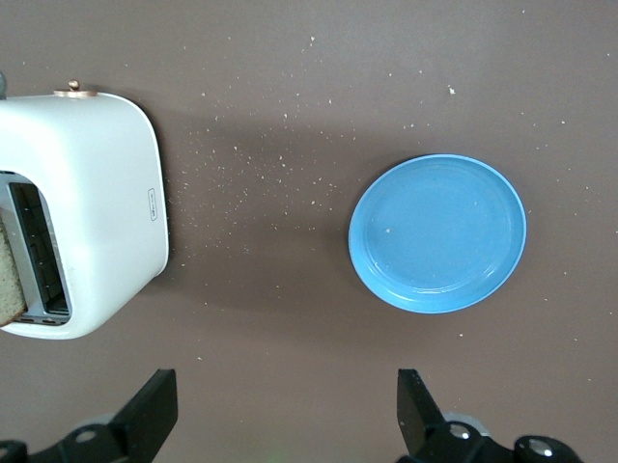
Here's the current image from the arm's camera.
Let's figure out how wide the blue plate is. A rough figure will do. Answer in a sentence. -> It's about 20 centimeters across.
Need the closer of the blue plate and the toaster to the camera. Answer in a sentence. -> The toaster is closer to the camera.
Work out how far the toaster at <84, 219> is from the blue plate at <438, 224>. A rough figure will do. Answer in a sentence. -> It's about 37 centimeters.
